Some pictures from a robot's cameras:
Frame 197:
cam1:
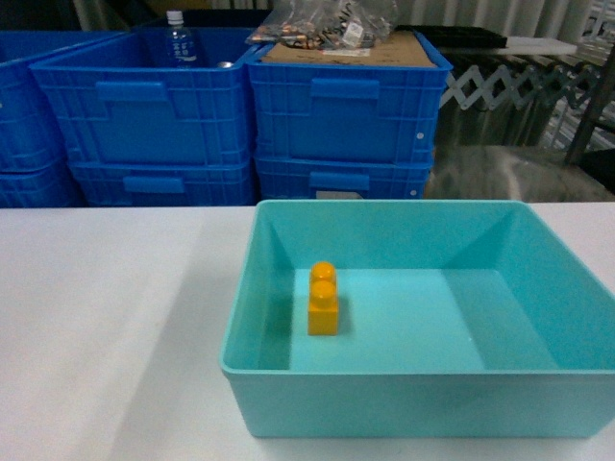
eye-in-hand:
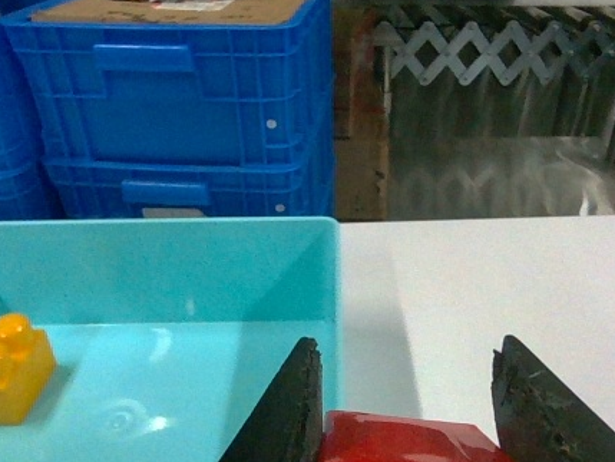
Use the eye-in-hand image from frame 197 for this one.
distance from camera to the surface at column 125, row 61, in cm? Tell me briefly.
About 61.8 cm.
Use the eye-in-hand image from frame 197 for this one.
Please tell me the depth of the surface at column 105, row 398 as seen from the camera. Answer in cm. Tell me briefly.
About 43.0 cm from the camera.
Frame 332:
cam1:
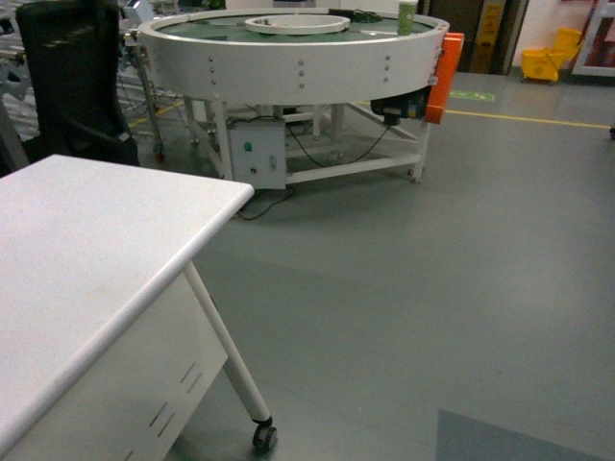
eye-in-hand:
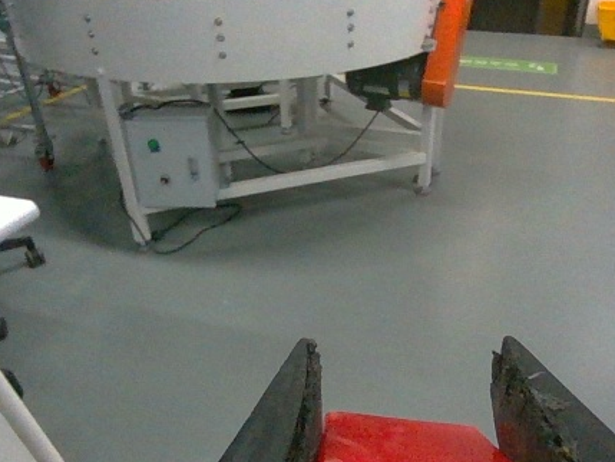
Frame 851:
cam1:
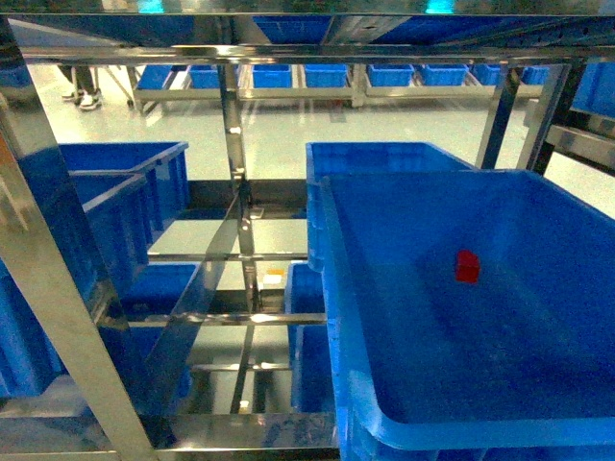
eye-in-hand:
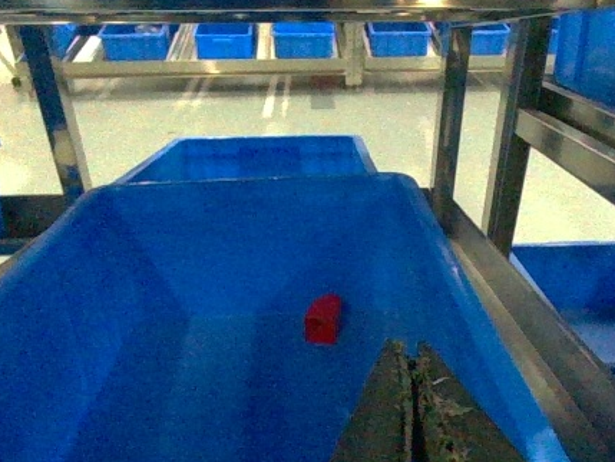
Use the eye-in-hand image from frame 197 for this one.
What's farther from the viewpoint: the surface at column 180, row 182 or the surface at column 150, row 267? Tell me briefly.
The surface at column 180, row 182 is more distant.
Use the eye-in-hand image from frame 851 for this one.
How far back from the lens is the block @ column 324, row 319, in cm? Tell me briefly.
The camera is 60.4 cm from the block @ column 324, row 319.
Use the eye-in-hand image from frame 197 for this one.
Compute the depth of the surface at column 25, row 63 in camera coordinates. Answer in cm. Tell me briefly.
Close to 65.4 cm.
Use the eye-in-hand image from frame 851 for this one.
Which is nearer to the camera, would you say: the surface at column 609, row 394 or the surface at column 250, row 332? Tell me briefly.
The surface at column 609, row 394 is closest.
